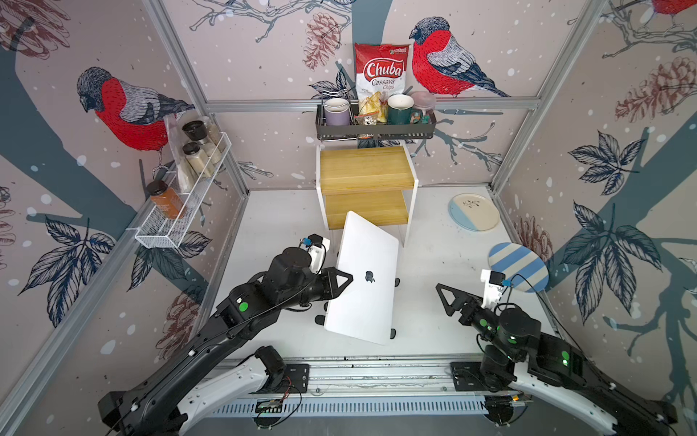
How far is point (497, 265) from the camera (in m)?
0.965
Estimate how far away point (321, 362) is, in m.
0.789
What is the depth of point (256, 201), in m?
1.216
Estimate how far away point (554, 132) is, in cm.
101.5
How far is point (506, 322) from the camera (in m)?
0.511
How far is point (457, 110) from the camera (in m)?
1.017
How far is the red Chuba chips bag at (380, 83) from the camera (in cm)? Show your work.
True span ≈ 16.9 cm
Opposite edges: (355, 83), (406, 83)
Apparent span = 406 - 355 = 51 px
Focal length ≈ 260 px
Distance = focal length × true span / apparent span = 260 × 16.9 / 51 = 86.2 cm
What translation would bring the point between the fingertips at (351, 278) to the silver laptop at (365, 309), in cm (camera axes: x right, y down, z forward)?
3.7, 8.5, 2.8
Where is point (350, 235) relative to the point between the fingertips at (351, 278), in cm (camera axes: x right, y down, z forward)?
-0.3, -10.5, 3.1
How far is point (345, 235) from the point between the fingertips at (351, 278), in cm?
11.0
